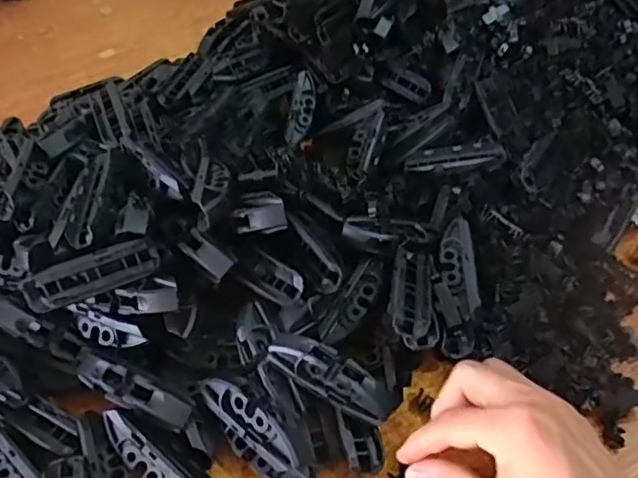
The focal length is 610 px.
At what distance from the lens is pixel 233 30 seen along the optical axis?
64.5 cm

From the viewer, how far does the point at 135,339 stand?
1.165ft

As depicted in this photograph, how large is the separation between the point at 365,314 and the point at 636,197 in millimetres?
220

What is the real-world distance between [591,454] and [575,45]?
0.353 meters

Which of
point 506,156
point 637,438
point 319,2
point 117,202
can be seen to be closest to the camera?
point 637,438

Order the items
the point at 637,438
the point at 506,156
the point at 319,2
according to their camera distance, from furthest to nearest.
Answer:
the point at 319,2 > the point at 506,156 > the point at 637,438

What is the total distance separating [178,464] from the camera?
33.0 centimetres

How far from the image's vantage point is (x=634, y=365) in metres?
0.370

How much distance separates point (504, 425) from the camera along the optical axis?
0.861ft

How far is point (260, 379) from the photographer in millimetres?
338

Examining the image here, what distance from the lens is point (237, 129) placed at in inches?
20.42

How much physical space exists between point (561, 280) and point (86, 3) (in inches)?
26.05

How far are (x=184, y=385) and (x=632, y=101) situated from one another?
398 millimetres

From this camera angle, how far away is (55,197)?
407 millimetres

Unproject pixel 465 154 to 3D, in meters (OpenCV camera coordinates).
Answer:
(0.107, -0.062, 0.448)

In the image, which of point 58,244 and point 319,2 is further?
point 319,2

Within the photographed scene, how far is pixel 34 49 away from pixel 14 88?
7.9cm

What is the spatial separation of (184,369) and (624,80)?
409mm

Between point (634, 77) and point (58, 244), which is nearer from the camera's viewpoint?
point (58, 244)

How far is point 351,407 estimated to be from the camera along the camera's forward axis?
330 mm

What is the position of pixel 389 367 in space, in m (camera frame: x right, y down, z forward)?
(0.041, 0.074, 0.354)

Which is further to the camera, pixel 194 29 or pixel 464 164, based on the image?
pixel 194 29

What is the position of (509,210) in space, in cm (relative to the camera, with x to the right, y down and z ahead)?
(12.9, -1.9, 41.6)
